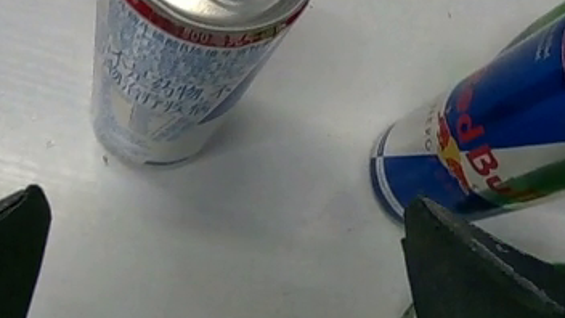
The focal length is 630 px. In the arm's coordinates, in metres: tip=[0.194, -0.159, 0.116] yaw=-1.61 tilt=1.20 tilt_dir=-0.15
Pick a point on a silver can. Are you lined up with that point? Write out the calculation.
Silver can: at (195, 2)
Where the gripper would land if it went straight down: (154, 257)
Offset right in the picture ≈ -0.013 m (as if seen from straight overhead; perspective puts the point's pixel right of the landing spot)
Offset up in the picture ≈ 0.042 m
Picture right, in the arm's axes = (cos(yaw), sin(yaw)) = (cos(-1.61), sin(-1.61)) = (-0.039, -0.999)
Picture up, in the arm's axes = (-sin(yaw), cos(yaw)) = (0.999, -0.039)
Move = offset right · picture right + offset up · picture up = -0.013 · (-0.039, -0.999) + 0.042 · (0.999, -0.039) = (0.042, 0.011) m
New position = tip + move = (0.194, -0.159) + (0.042, 0.011) = (0.236, -0.148) m
Distance to move = √(0.042² + 0.011²) = 0.043 m
Lined up (within 0.02 m)? 0.043 ≥ 0.02, so no
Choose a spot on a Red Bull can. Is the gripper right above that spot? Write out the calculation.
Red Bull can: at (556, 122)
Where the gripper would land if it went straight down: (154, 257)
Offset right in the picture ≈ 0.092 m
Offset up in the picture ≈ 0.029 m
Picture right, in the arm's axes = (cos(yaw), sin(yaw)) = (cos(-1.61), sin(-1.61)) = (-0.039, -0.999)
Picture up, in the arm's axes = (-sin(yaw), cos(yaw)) = (0.999, -0.039)
Move = offset right · picture right + offset up · picture up = 0.092 · (-0.039, -0.999) + 0.029 · (0.999, -0.039) = (0.025, -0.093) m
New position = tip + move = (0.194, -0.159) + (0.025, -0.093) = (0.219, -0.252) m
Distance to move = √(0.025² + (-0.093)²) = 0.096 m
Lined up (within 0.02 m)? 0.096 ≥ 0.02, so no
